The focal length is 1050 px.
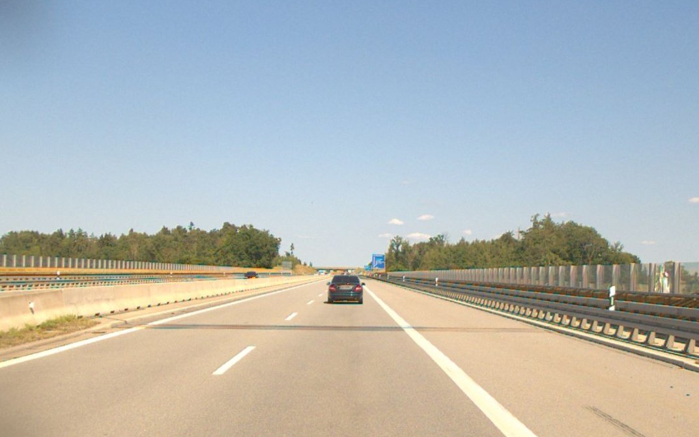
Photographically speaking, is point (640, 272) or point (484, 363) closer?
point (484, 363)

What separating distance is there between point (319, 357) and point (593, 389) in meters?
6.33

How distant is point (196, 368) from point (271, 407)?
490cm

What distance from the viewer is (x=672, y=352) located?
774 inches

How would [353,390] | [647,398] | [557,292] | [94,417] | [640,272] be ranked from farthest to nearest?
[557,292]
[640,272]
[353,390]
[647,398]
[94,417]

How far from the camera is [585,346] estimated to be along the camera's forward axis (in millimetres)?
22493

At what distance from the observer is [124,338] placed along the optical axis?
24.3m

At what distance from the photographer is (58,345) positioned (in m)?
22.2

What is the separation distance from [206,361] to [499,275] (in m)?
38.1

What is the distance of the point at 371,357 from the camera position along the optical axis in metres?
19.0

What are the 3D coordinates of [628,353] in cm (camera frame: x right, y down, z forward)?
(540, 249, 2013)

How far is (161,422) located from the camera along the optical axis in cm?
1089

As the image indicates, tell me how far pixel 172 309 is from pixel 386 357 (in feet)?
67.8

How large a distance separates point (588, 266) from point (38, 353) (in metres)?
20.7

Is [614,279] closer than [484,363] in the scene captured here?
No

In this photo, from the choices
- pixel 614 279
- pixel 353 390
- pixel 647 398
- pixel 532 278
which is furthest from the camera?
pixel 532 278

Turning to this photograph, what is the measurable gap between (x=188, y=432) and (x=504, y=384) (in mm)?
5890

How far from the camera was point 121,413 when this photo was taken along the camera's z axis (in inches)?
456

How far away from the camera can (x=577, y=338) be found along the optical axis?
25.0 meters

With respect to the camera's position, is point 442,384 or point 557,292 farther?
point 557,292

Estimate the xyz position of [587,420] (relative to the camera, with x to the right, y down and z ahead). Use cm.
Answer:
(255, 206, 1112)

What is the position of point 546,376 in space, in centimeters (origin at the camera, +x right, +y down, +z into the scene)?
(296, 226, 1564)

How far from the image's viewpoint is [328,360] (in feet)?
60.3
